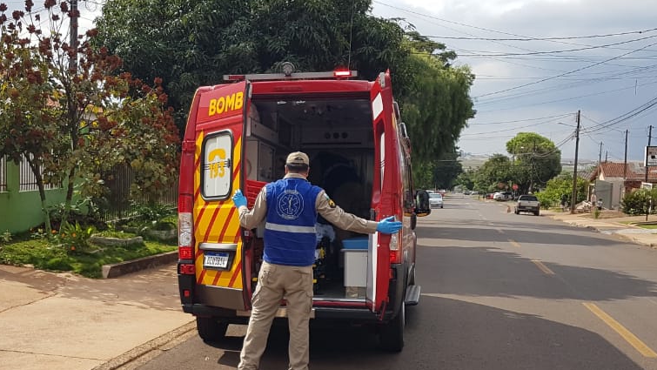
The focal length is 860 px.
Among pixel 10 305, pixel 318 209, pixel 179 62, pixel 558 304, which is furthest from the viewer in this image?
pixel 179 62

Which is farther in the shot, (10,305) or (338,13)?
(338,13)

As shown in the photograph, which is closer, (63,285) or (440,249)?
(63,285)

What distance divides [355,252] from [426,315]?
3.40 meters

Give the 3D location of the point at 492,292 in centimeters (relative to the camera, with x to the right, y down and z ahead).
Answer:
(244, 161, 1310)

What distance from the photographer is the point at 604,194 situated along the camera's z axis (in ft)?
212

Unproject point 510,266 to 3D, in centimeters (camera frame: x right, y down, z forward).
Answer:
(360, 163, 1739)

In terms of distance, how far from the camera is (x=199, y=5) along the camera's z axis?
19.7 metres

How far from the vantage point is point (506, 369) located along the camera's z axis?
25.0ft

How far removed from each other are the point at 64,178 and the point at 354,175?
5722 millimetres

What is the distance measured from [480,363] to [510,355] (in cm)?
53

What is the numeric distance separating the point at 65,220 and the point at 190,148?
23.4 ft

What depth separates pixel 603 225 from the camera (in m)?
43.4

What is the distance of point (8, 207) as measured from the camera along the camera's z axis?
15.4 metres

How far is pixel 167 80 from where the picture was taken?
2048 centimetres

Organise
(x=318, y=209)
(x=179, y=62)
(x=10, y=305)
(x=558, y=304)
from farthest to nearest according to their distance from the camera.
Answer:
(x=179, y=62) → (x=558, y=304) → (x=10, y=305) → (x=318, y=209)

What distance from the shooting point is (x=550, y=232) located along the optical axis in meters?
33.3

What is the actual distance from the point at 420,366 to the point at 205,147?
2721mm

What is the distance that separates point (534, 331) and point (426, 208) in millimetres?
2443

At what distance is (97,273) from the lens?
41.3ft

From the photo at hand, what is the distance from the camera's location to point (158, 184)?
47.2 ft

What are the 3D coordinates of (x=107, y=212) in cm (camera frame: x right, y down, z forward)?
(-454, 57, 1739)

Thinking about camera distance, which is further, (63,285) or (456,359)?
(63,285)
